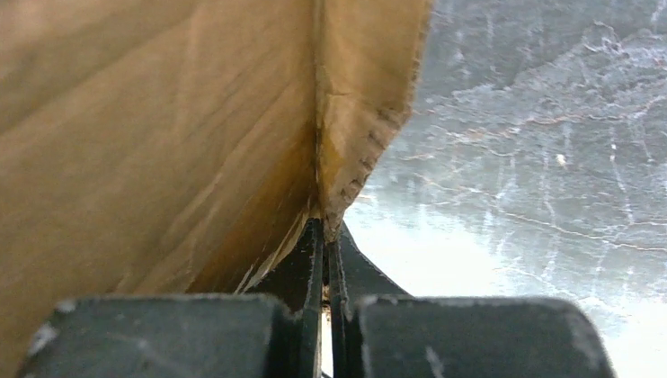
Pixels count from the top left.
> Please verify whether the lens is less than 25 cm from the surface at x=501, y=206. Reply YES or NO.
YES
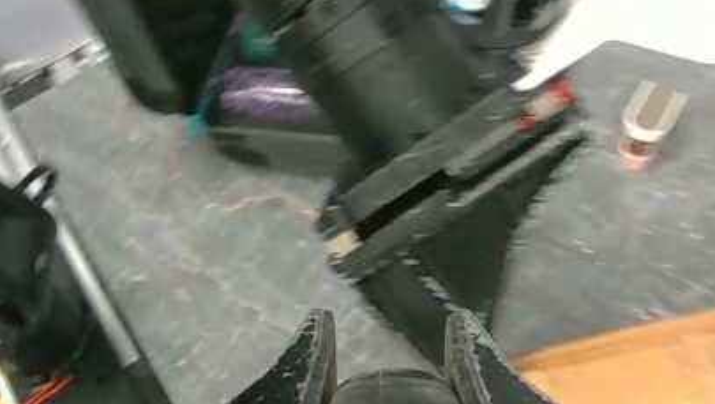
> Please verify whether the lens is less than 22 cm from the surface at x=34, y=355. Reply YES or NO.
NO
